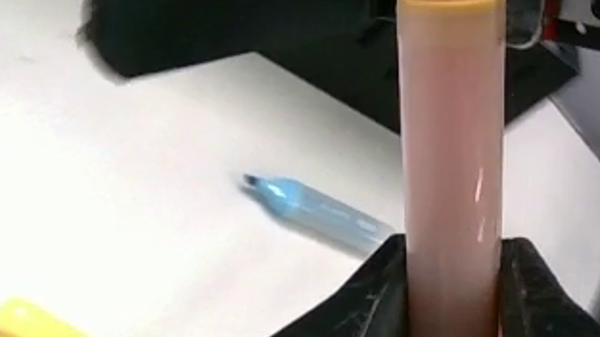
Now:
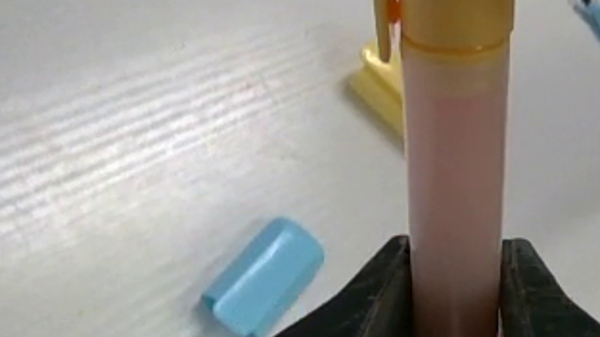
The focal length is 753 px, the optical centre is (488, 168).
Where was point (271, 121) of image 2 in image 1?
out of view
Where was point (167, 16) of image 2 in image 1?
out of view
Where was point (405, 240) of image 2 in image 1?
on the gripper
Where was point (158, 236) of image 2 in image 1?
out of view
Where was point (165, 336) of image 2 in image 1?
out of view
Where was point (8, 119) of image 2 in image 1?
out of view
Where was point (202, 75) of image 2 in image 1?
out of view
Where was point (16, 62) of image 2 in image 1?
out of view
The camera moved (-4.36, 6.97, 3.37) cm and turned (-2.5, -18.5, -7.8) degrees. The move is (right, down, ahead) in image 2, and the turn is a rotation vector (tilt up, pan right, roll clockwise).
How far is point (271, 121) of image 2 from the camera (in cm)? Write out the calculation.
Same point in image 1: out of view, so can't triangulate
Depth by eye ≈ 28.0 cm
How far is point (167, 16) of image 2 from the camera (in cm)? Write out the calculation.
Same point in image 1: out of view, so can't triangulate
Depth by eye ≈ 27.3 cm
